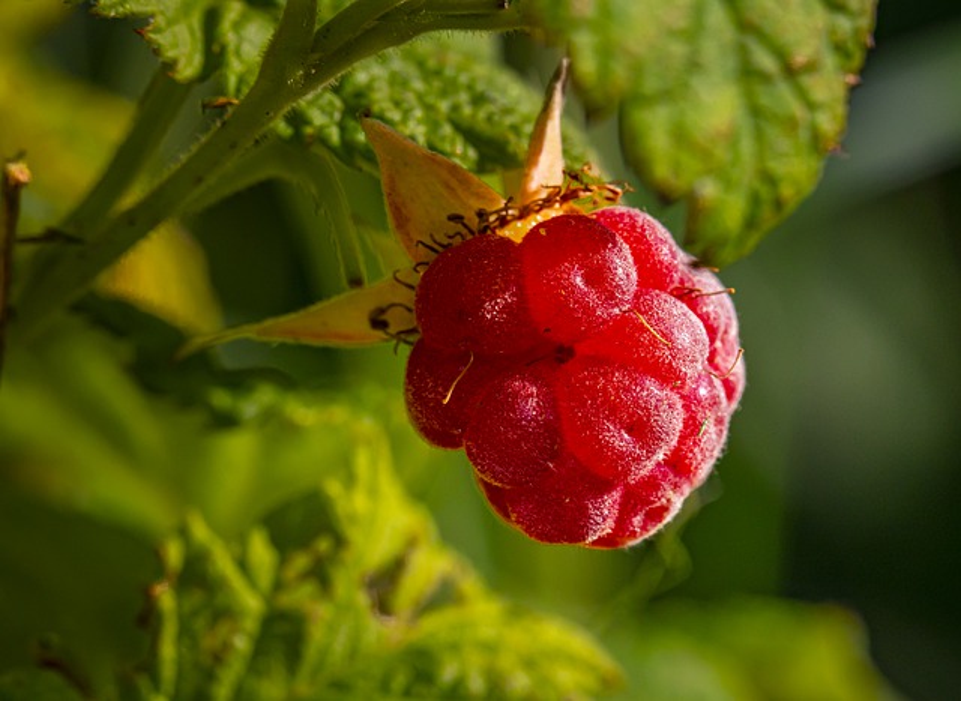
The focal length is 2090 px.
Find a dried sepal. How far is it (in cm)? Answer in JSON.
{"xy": [332, 321], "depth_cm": 9.3}
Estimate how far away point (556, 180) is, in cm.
9.3
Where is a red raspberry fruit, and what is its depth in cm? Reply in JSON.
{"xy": [578, 373], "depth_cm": 8.5}
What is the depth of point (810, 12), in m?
0.089
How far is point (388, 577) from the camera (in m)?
0.121
